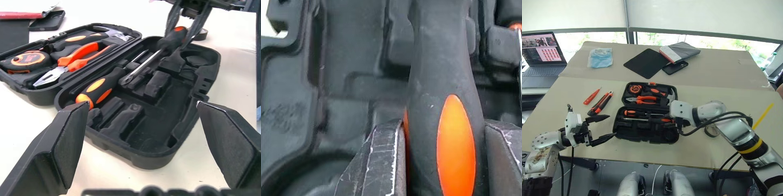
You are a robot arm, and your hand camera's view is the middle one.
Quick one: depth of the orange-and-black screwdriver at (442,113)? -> approx. 3.3 inches
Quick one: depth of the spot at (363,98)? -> approx. 5.5 inches
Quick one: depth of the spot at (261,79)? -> approx. 5.0 inches
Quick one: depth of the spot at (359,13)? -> approx. 6.4 inches
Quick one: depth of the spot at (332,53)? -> approx. 5.9 inches
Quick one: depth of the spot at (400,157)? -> approx. 2.9 inches
